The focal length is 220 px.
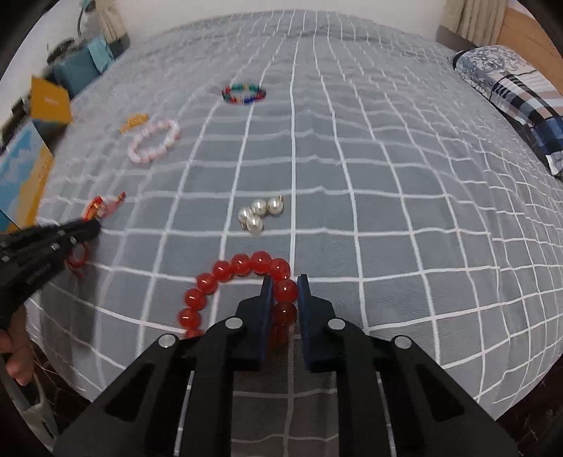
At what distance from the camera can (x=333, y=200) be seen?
0.168m

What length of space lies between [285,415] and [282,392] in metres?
0.016

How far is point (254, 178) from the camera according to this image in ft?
0.592

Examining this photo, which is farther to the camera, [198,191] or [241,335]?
[198,191]

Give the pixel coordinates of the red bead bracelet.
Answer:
[225,277]

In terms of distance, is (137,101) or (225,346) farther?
(137,101)

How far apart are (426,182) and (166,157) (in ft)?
0.876

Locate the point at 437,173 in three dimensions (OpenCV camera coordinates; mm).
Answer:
(158, -59, 184)

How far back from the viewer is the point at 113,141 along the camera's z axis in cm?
22.6

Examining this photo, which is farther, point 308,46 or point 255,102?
point 308,46

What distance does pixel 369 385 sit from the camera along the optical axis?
0.153 feet

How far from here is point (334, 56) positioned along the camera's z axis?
41.0cm

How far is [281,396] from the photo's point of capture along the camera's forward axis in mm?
95

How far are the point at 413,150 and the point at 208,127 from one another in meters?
0.232

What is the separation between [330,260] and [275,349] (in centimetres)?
6.9

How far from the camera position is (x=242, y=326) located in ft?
0.241

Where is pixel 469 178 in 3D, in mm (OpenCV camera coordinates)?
(216, -60, 185)

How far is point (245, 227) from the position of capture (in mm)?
157
